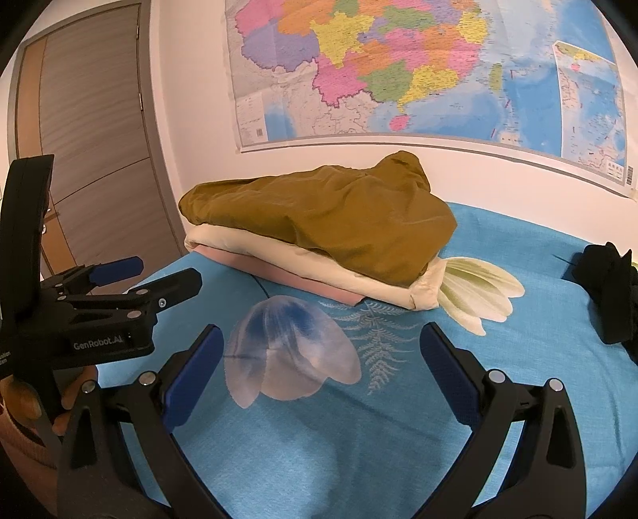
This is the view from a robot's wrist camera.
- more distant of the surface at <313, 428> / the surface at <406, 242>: The surface at <406, 242>.
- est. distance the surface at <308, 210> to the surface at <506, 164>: 36.0 centimeters.
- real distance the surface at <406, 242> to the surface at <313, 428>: 19.1 centimeters.
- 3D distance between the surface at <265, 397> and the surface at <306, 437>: 5.5 centimeters.
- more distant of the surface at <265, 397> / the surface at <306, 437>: The surface at <265, 397>.
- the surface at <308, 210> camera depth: 26.1 centimeters.
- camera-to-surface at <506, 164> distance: 31.2 centimeters.
